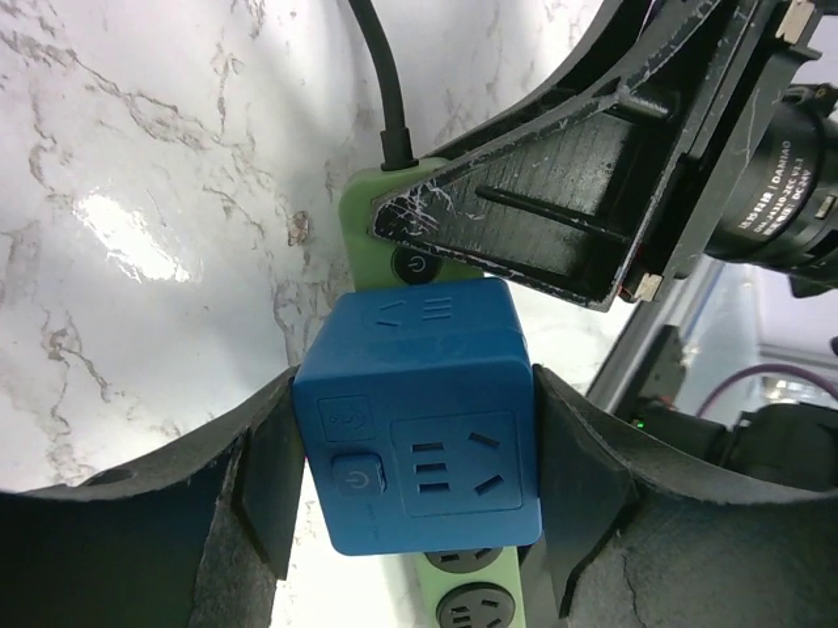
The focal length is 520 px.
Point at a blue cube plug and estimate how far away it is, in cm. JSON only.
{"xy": [414, 389], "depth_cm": 12.1}
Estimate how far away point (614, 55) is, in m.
0.182
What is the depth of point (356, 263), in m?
0.172
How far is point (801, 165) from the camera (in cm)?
16.3
